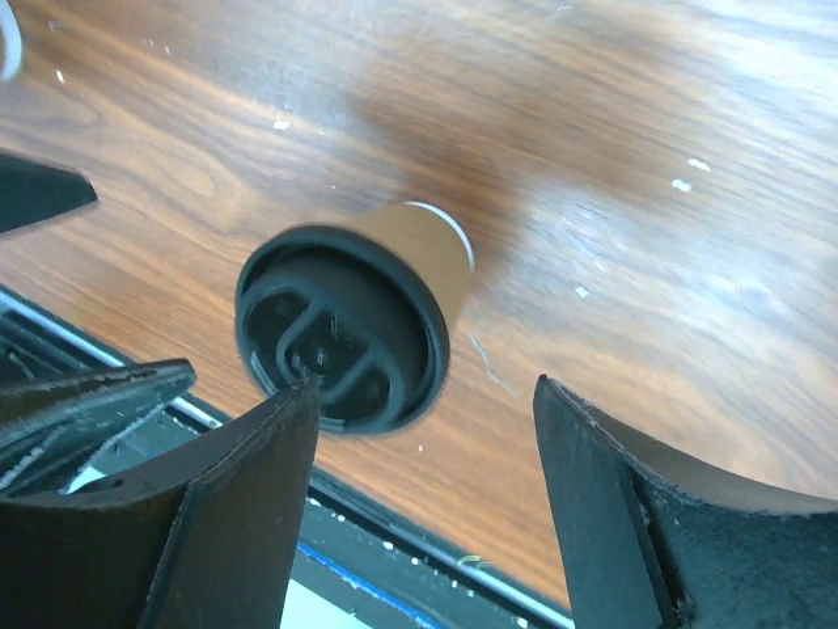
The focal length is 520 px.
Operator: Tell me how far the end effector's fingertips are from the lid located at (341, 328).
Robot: 1.6 inches
